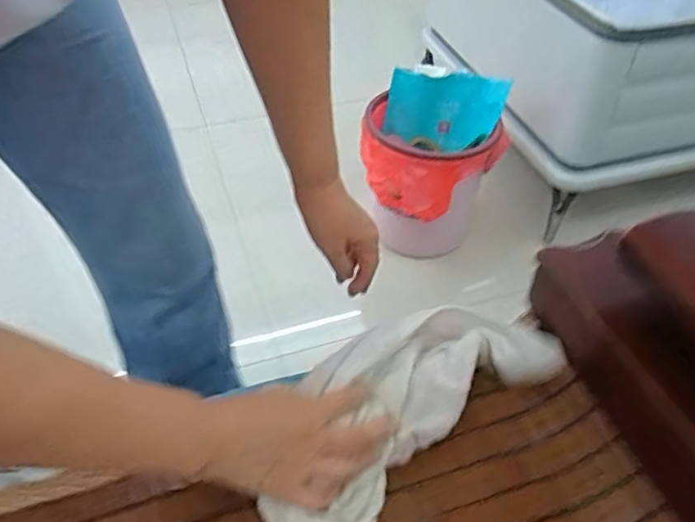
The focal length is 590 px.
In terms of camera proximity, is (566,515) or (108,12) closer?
(566,515)

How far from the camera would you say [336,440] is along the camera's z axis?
1.540 ft

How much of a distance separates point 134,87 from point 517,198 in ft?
4.076

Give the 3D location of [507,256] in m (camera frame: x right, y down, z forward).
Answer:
(0.455, -0.012, 1.662)

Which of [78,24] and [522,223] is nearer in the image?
[78,24]

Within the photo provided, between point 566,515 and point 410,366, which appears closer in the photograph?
point 566,515

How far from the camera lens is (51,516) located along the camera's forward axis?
0.474m

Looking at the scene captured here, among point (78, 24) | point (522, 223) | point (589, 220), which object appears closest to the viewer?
point (78, 24)

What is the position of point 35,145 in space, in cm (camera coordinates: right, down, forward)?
(-29.3, -10.8, 56.3)

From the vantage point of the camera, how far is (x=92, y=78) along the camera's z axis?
0.545m

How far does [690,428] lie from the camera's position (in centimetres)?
42.5

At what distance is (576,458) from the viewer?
502 millimetres

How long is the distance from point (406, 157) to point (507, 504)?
0.756 metres

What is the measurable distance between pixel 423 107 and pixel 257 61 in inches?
33.85

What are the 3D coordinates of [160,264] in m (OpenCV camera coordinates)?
(-0.192, 0.004, 0.610)

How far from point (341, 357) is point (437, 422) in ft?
0.335

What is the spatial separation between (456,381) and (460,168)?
0.718 metres

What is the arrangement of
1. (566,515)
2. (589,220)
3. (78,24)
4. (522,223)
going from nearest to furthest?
(566,515), (78,24), (589,220), (522,223)

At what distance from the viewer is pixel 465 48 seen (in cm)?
161.4

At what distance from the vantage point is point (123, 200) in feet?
1.896

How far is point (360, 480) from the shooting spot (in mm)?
472

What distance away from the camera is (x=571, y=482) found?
1.606 feet

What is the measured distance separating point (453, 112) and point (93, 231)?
33.75 inches
